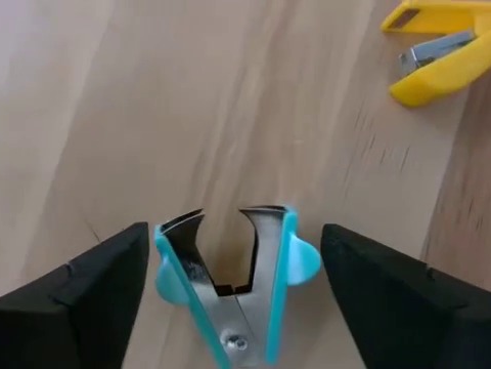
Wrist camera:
Operator: If a gradient fades the image to black at its bottom edge, which of the yellow stapler at [445, 62] or the teal staple remover at [236, 313] would be dimmed more?
Robot: the teal staple remover
Operator: Which is safer from a crop that removes the top part of the photo, the yellow stapler at [445, 62] or the teal staple remover at [236, 313]?
Robot: the teal staple remover
Operator: Suppose the yellow stapler at [445, 62] was accidentally set down in the teal staple remover at [236, 313]'s spot. To return it, should it go left or right in this view?
Robot: right
Operator: Which way does the yellow stapler at [445, 62] slide in the picture if it's pulled away from the teal staple remover at [236, 313], left or right?
Robot: right
